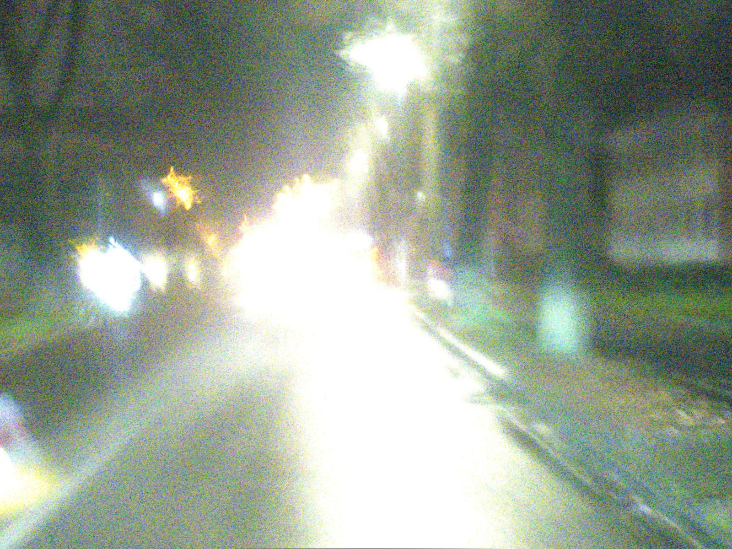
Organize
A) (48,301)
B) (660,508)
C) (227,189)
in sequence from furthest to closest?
(227,189)
(48,301)
(660,508)

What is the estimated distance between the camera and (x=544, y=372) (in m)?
16.7

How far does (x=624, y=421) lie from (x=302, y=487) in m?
3.52

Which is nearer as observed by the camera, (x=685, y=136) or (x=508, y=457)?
(x=508, y=457)

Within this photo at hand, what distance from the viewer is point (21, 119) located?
30759 millimetres

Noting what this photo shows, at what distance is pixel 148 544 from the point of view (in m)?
7.84

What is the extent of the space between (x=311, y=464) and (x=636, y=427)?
9.54 feet

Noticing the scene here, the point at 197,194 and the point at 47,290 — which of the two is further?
the point at 197,194

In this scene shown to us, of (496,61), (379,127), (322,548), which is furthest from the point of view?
(379,127)

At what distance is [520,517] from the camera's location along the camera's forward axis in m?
8.83

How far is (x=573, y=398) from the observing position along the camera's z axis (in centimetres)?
1403

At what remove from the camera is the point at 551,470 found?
1049 cm

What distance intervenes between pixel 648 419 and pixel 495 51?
17.0 metres

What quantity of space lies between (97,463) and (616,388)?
567 cm

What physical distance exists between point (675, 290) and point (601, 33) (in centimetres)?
2189

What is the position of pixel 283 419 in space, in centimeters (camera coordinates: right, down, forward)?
(-69, 121, 1313)

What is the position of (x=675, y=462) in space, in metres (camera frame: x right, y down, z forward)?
(2.02, 1.21, 10.24)

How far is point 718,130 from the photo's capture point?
62.7 m

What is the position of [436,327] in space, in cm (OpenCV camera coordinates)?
(125, 94, 2770)

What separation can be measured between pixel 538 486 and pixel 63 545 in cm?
330

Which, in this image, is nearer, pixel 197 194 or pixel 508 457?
pixel 508 457

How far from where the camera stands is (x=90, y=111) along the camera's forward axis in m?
31.5

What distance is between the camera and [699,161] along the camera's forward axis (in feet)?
217
